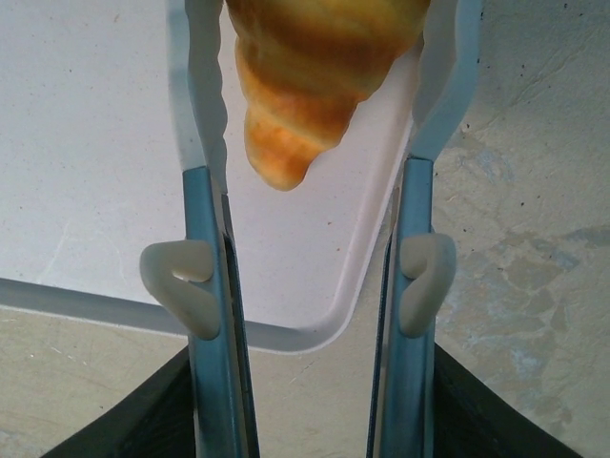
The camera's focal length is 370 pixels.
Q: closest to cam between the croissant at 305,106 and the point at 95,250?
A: The croissant at 305,106
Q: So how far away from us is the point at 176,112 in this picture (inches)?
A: 3 inches
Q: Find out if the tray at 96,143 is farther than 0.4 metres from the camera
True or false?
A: False
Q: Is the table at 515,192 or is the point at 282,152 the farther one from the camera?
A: The table at 515,192
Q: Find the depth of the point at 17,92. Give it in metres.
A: 0.17 metres
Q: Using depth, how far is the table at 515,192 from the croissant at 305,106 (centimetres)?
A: 12 centimetres
